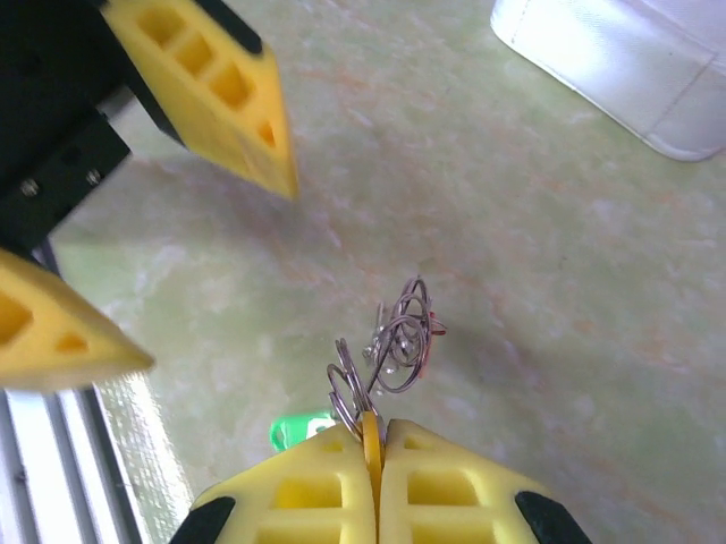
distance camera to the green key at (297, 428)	28.2 cm
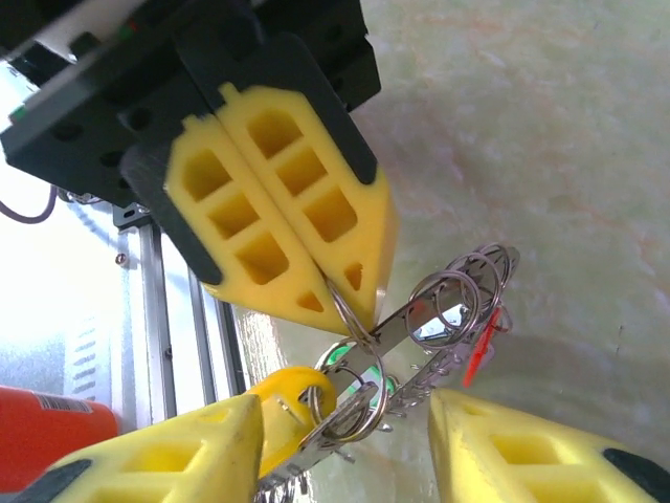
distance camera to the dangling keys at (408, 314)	11.0 cm
